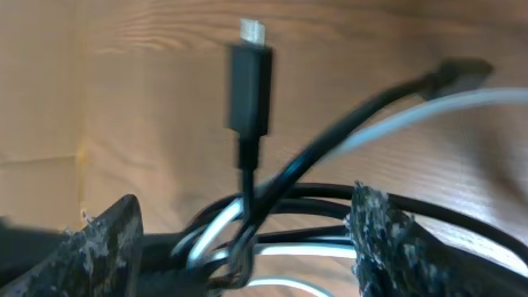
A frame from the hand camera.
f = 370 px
how far is the hand from the black plug located at (460, 77) at the finger tips
I need it in centimetres.

19 cm.

